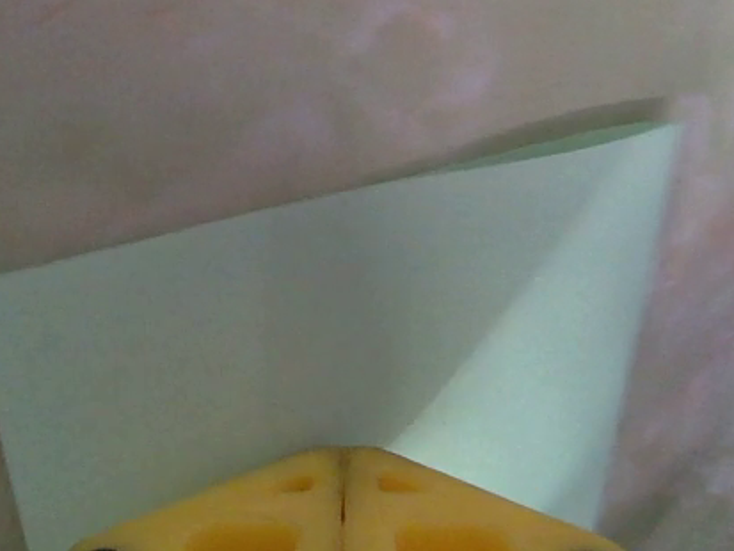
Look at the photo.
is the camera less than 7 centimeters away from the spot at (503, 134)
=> nope
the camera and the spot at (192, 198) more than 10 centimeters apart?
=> nope
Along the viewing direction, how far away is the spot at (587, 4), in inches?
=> 3.5 inches
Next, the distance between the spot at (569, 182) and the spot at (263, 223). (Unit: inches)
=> 1.9 inches
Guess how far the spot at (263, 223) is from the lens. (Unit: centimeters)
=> 7.4 centimeters
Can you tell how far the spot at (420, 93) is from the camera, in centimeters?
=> 7.9 centimeters
